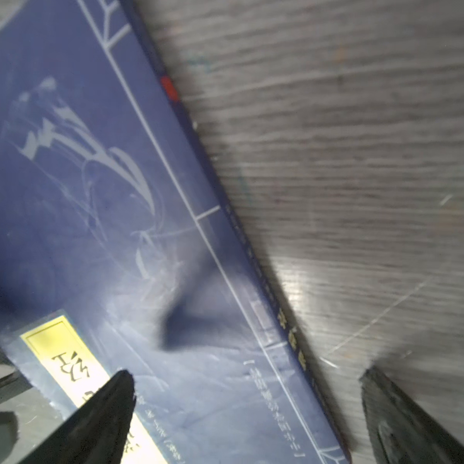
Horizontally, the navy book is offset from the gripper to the left.
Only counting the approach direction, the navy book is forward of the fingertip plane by 2.1cm.
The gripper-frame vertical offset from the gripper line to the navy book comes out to 5.9cm up.
